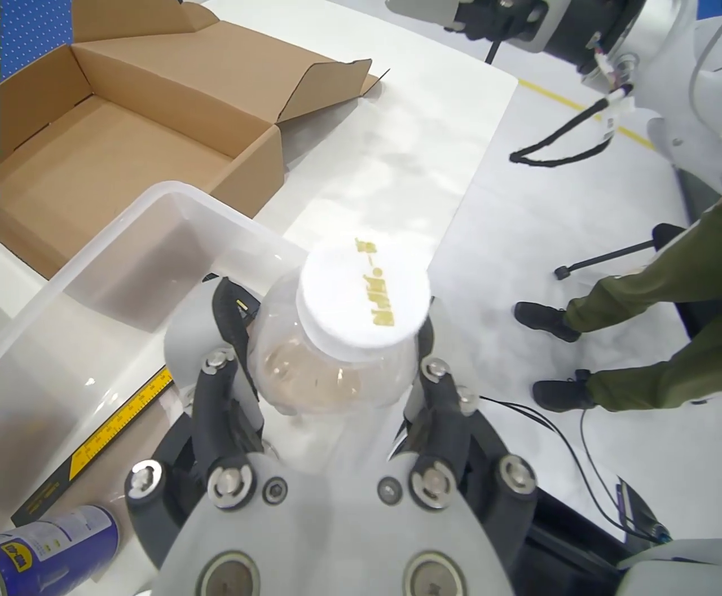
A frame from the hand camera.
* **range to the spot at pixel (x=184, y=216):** 189 mm
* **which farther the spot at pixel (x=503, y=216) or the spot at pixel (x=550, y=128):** the spot at pixel (x=550, y=128)
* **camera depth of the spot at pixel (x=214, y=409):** 76 mm
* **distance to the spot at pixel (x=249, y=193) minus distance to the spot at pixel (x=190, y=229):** 54 mm
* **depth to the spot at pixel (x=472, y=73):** 453 mm
